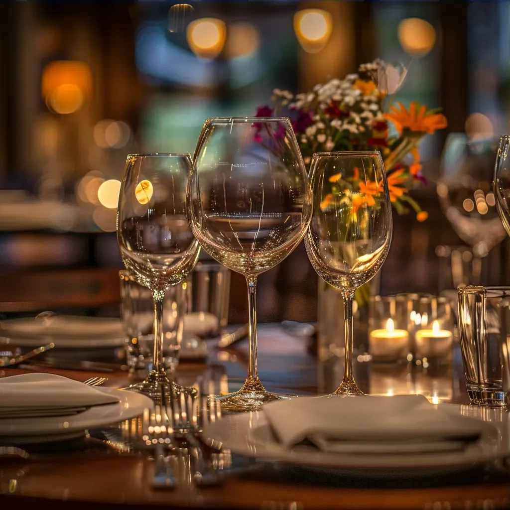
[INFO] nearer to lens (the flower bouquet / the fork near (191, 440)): the fork
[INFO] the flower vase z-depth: 1311 mm
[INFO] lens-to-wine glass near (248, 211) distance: 1022 mm
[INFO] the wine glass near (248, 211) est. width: 92 mm
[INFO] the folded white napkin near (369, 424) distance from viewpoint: 866 mm
